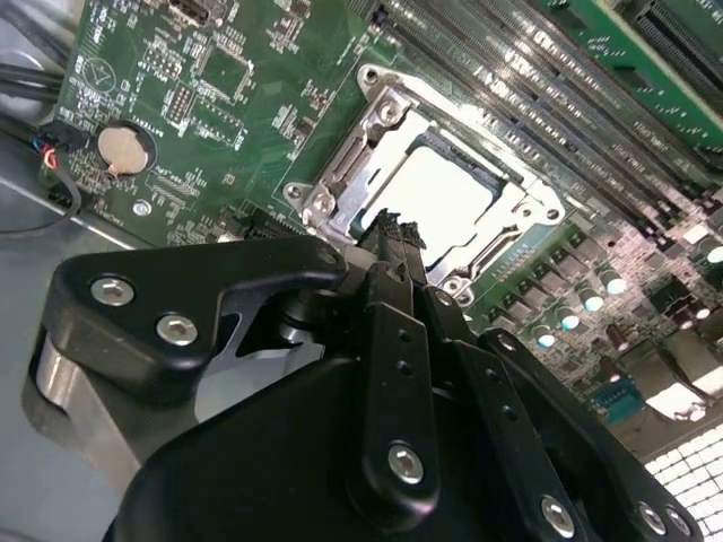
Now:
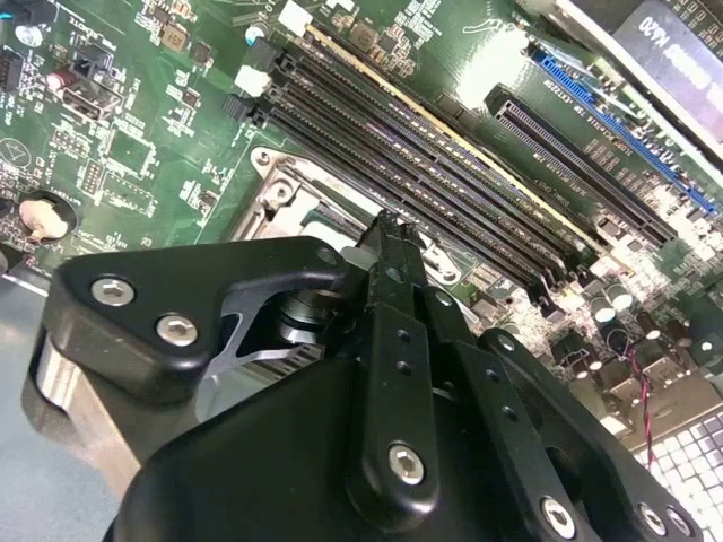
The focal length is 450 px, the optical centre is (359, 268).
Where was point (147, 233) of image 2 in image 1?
[231, 168]
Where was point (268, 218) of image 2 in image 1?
[370, 145]
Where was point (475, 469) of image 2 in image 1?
on the gripper
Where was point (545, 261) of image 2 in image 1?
[659, 193]
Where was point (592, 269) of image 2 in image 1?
[716, 197]
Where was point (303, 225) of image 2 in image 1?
[407, 153]
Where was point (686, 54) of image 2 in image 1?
out of view
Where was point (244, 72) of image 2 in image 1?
out of view
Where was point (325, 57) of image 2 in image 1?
out of view
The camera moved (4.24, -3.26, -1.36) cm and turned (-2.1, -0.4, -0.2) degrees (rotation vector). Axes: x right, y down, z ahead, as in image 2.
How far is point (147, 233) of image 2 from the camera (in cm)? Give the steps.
In image 1: (231, 168)
Lens distortion: small
Corrected for the turn = (231, 168) rotated by (2.1, 0.4, 0.2) degrees = (234, 150)
Parallax in x = 234 - 147 = 87 px
Pixels from centre = 234 - 359 = -125 px
Depth = (focal length × move right - pixels from centre × move ahead) / parallax = (450 × 4.24 - (-125) × (-1.36)) / 87 = (1908 - 170) / 87 = 1738 / 87 = 20.0 cm
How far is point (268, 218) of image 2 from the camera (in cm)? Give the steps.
In image 1: (370, 145)
Lens distortion: small
Corrected for the turn = (370, 145) rotated by (2.1, 0.4, 0.2) degrees = (374, 127)
Parallax in x = 374 - 268 = 106 px
Pixels from centre = 374 - 359 = 15 px
Depth = (focal length × move right - pixels from centre × move ahead) / parallax = (450 × 4.24 - 15 × (-1.36)) / 106 = (1908 - (-20.4)) / 106 = 1928.4 / 106 = 18.2 cm
